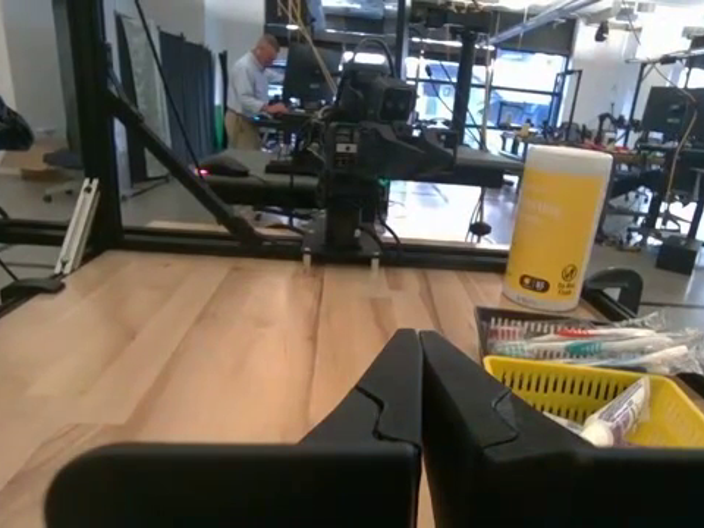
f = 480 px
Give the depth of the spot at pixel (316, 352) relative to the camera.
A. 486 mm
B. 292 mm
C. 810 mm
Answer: A
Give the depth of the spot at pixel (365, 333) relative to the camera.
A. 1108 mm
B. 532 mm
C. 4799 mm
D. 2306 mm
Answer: B
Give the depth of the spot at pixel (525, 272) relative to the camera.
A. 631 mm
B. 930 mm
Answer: A
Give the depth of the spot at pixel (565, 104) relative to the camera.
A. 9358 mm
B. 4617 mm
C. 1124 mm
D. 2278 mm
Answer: B
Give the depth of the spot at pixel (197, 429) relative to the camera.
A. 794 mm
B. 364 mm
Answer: B
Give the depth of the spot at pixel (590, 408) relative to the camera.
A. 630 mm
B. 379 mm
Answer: B
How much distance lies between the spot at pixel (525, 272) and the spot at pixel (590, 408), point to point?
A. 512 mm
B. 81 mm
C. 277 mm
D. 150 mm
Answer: C
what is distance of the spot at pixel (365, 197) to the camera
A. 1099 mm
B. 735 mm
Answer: B
